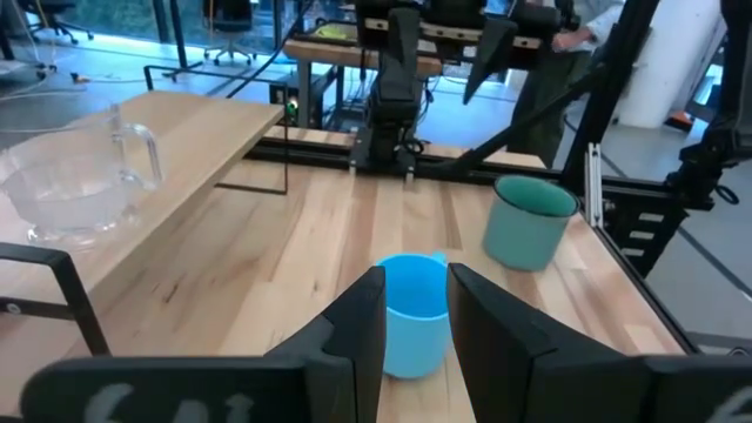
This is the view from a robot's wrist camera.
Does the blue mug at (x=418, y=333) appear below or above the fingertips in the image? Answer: Below
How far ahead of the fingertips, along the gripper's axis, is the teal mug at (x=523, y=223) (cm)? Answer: ~34.9 centimeters
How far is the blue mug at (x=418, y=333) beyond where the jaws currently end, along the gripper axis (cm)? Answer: ~16.3 centimeters
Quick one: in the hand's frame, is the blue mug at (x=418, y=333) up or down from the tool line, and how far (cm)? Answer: 14.1 centimeters down
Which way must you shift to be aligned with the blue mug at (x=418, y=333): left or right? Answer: Right
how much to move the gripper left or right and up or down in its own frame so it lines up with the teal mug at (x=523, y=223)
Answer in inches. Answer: 6.6 inches right, then 4.6 inches down
